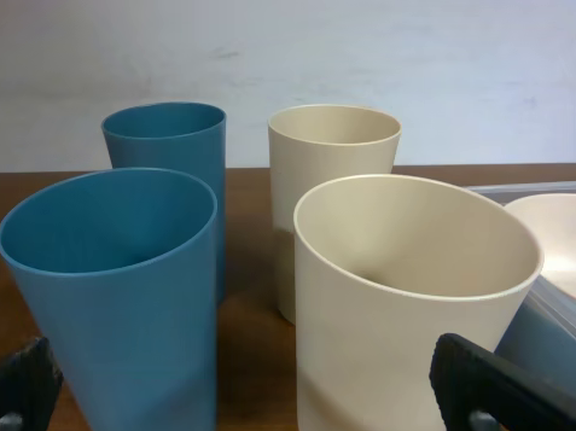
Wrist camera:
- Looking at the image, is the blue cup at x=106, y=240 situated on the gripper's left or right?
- Left.
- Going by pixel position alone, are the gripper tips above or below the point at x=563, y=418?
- Above.
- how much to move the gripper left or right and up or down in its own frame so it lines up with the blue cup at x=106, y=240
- Left 75 millimetres; down 31 millimetres.
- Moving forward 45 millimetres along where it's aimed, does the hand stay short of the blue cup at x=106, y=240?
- Yes.
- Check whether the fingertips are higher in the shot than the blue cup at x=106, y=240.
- No.
